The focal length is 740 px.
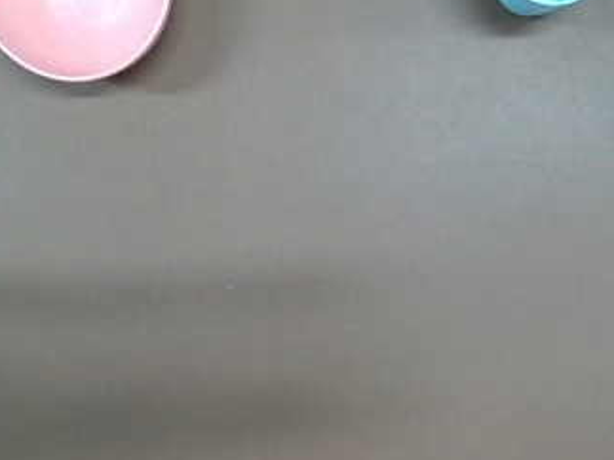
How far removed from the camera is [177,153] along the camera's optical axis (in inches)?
22.56

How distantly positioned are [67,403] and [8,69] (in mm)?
258

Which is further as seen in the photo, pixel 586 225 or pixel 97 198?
pixel 97 198

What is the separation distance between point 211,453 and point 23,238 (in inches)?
8.72

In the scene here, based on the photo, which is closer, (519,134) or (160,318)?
(519,134)

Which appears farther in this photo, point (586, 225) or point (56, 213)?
point (56, 213)

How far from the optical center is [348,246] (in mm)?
564

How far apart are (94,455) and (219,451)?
0.338ft

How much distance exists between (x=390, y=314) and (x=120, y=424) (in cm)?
23.5

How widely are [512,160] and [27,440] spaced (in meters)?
0.444

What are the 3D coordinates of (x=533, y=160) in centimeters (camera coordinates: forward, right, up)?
(54.5, 16.9, 5.1)

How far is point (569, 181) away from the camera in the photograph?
0.543 metres

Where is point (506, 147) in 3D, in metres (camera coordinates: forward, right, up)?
(0.546, 0.149, 0.061)

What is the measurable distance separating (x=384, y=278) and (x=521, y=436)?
168 mm

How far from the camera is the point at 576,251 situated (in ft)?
1.789

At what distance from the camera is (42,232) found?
589 millimetres

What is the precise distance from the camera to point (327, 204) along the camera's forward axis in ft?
1.848

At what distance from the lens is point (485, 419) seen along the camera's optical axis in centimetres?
56.1

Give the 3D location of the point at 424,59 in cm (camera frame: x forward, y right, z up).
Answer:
(54.9, 8.7, 12.3)

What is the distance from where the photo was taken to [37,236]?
589mm

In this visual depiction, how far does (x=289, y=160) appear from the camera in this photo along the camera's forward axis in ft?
1.851
